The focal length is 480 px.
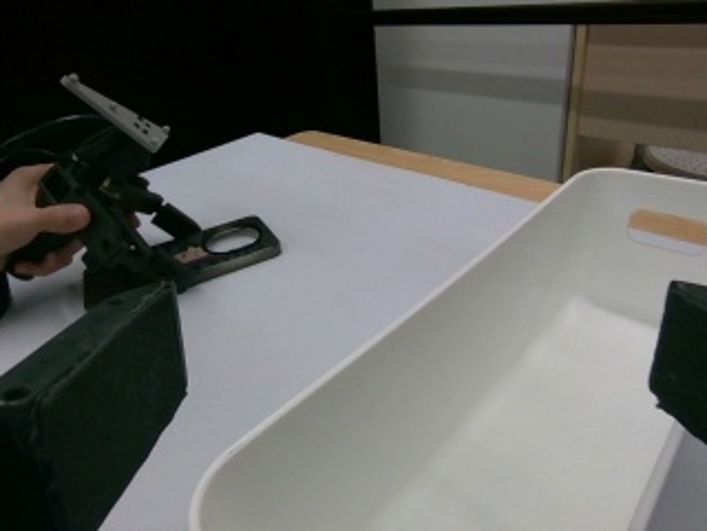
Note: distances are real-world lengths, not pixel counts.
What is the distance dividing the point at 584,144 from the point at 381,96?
73.3 cm

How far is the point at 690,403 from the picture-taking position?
0.082 meters

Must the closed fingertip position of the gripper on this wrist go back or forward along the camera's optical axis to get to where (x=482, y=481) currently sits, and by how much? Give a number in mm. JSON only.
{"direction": "forward", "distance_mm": 107}

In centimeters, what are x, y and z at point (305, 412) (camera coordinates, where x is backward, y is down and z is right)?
(-15.7, 4.8, -1.5)

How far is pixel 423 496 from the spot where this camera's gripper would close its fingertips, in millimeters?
144

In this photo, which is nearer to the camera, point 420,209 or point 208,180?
point 420,209

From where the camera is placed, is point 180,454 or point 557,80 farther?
point 557,80

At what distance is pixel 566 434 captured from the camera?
0.769 ft

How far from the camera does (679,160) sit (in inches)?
64.90

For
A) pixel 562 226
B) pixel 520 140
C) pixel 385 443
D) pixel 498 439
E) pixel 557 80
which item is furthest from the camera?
pixel 520 140

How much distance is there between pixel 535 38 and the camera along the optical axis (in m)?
1.371

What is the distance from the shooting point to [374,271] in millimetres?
389

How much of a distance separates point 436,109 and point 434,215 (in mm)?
1331

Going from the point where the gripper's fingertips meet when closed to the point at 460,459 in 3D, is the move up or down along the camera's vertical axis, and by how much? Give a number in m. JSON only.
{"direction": "down", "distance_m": 0.087}

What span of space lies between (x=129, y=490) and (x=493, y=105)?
155.6 centimetres

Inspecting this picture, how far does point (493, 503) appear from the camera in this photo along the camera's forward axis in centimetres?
21.0

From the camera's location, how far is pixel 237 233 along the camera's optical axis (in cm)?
47.2

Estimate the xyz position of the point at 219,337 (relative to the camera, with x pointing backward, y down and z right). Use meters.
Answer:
(-0.341, 0.050, -0.093)

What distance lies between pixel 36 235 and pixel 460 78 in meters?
1.465

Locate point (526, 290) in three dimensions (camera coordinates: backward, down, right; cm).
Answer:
(-26.1, 1.4, 9.6)

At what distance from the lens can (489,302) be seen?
0.231m

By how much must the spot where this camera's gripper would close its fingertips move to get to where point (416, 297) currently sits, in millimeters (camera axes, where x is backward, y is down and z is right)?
(-239, 17, 33)

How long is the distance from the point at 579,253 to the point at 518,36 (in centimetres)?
133.2

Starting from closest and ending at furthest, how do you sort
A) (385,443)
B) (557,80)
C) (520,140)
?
(385,443) → (557,80) → (520,140)

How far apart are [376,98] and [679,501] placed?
1.657 m

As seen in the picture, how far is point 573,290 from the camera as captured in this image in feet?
1.015
